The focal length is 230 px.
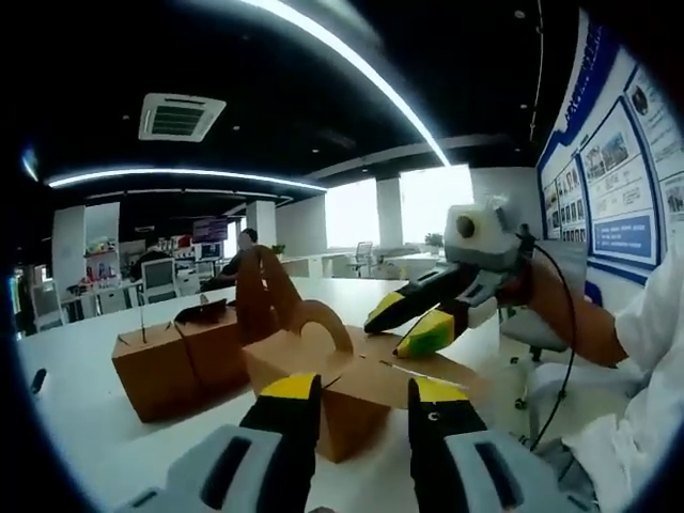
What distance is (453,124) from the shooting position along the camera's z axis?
267.6cm

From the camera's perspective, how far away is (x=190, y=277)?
2411 millimetres

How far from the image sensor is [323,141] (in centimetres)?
320.3

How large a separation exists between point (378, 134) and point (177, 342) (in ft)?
12.446

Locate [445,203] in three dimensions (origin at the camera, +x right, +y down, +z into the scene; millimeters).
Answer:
(1716, -1382, 4089)

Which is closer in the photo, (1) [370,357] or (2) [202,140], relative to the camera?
(1) [370,357]

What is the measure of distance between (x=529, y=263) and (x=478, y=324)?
0.133 metres

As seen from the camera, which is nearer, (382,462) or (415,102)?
(382,462)

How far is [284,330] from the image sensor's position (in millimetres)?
202

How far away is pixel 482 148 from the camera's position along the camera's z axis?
341.1cm

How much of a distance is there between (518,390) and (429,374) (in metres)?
1.445

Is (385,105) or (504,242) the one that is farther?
(385,105)

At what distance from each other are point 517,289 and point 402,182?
4.706 metres

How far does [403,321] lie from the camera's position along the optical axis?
0.206 meters

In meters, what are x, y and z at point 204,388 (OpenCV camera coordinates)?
(-0.179, 0.134, 0.193)

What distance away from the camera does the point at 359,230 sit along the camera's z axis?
516.7 cm

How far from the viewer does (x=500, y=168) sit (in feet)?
11.316

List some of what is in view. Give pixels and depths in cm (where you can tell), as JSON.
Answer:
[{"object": "opened box", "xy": [353, 390], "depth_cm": 11.9}, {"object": "white table", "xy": [96, 428]}]
